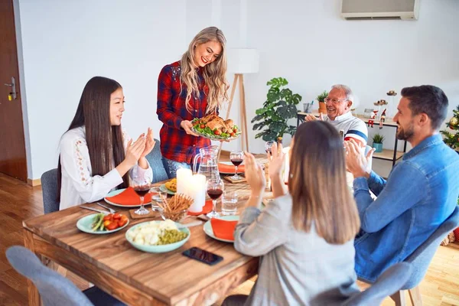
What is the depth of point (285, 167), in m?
2.207
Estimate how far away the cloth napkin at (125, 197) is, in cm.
194.5
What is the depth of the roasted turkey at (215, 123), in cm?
259.2
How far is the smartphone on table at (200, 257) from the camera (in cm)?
143.9
